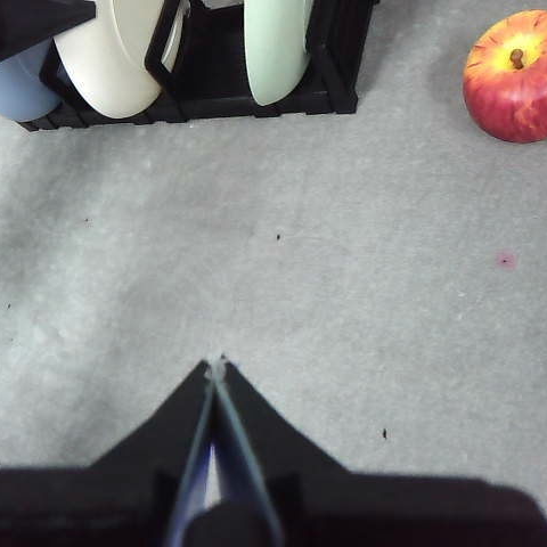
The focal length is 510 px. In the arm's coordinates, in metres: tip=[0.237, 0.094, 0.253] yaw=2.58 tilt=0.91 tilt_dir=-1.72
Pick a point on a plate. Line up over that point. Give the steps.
Plate: pixel (101, 51)
Going straight down, the gripper lands at: (400, 470)
Gap right in the picture ≈ -0.156 m
Gap up in the picture ≈ 0.293 m
Picture right, in the arm's axes = (cos(yaw), sin(yaw)) = (cos(2.58), sin(2.58)) = (-0.846, 0.533)
Picture up, in the arm's axes = (-sin(yaw), cos(yaw)) = (-0.533, -0.846)
Move = gap right × picture right + gap up × picture up = -0.156 × (-0.846, 0.533) + 0.293 × (-0.533, -0.846) = (-0.024, -0.331) m
Goal = tip + move = (0.237, 0.094) + (-0.024, -0.331) = (0.213, -0.237) m
Distance to move = √((-0.024)² + (-0.331)²) = 0.332 m
Already lined up (within 0.02 m)? 0.332 ≥ 0.02, so no
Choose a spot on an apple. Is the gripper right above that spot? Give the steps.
Apple: pixel (520, 74)
Going straight down, the gripper lands at: (400, 470)
Gap right in the picture ≈ 0.108 m
Gap up in the picture ≈ 0.205 m
Picture right, in the arm's axes = (cos(yaw), sin(yaw)) = (cos(2.58), sin(2.58)) = (-0.846, 0.533)
Picture up, in the arm's axes = (-sin(yaw), cos(yaw)) = (-0.533, -0.846)
Move = gap right × picture right + gap up × picture up = 0.108 × (-0.846, 0.533) + 0.205 × (-0.533, -0.846) = (-0.201, -0.116) m
Goal = tip + move = (0.237, 0.094) + (-0.201, -0.116) = (0.036, -0.022) m
Distance to move = √((-0.201)² + (-0.116)²) = 0.232 m
Lined up (within 0.02 m)? 0.232 ≥ 0.02, so no
